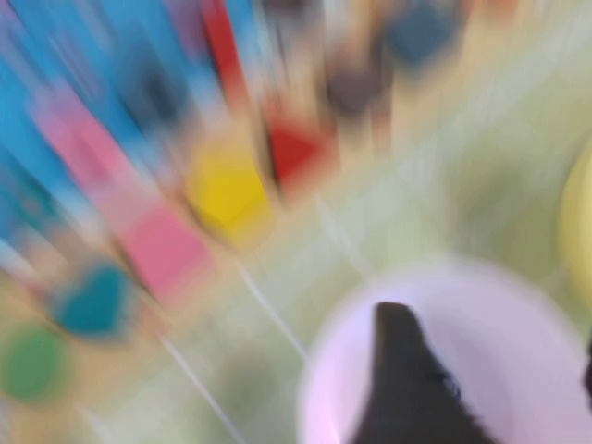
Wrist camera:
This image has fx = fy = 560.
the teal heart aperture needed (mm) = 32
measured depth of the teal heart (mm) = 259
